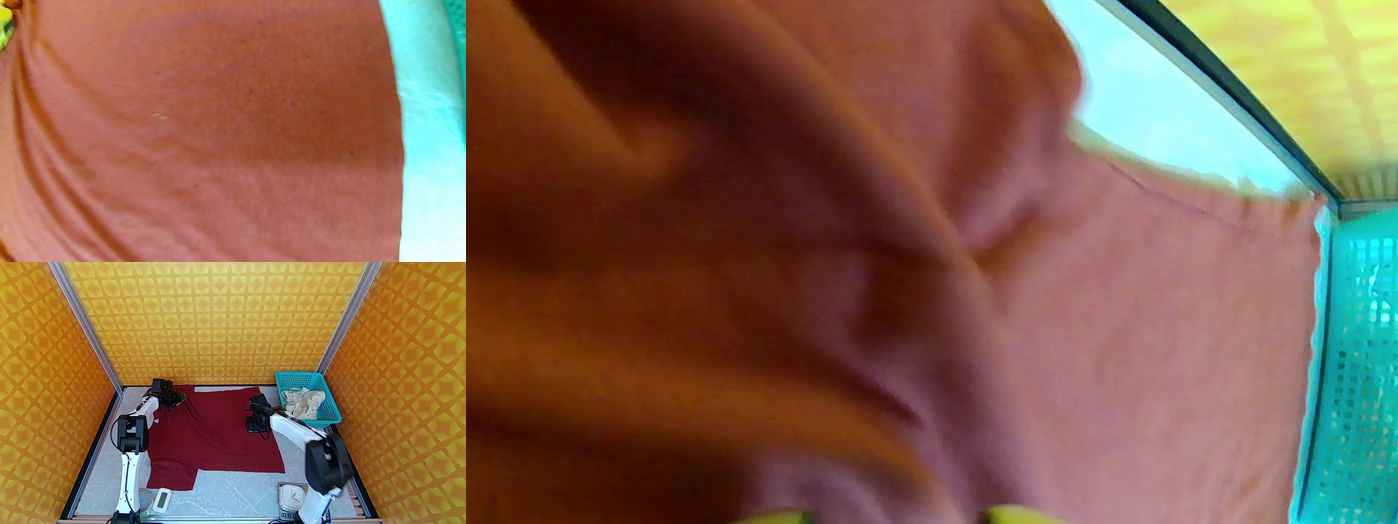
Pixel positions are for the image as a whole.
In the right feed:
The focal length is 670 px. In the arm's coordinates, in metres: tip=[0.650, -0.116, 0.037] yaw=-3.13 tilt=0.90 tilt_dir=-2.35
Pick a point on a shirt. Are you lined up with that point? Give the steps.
Shirt: pixel (641, 56)
Spot straight below the gripper: (791, 475)
Error right in the picture ≈ -0.027 m
Error up in the picture ≈ 0.064 m
Picture right, in the arm's axes = (cos(yaw), sin(yaw)) = (cos(-3.13), sin(-3.13)) = (-1.000, -0.012)
Picture up, in the arm's axes = (-sin(yaw), cos(yaw)) = (0.012, -1.000)
Move = error right × picture right + error up × picture up = -0.027 × (-1.000, -0.012) + 0.064 × (0.012, -1.000) = (0.028, -0.064) m
New position = tip + move = (0.650, -0.116) + (0.028, -0.064) = (0.678, -0.180) m
Distance to move = √(0.028² + (-0.064)²) = 0.070 m
Lined up (within 0.02 m)? 0.070 ≥ 0.02, so no
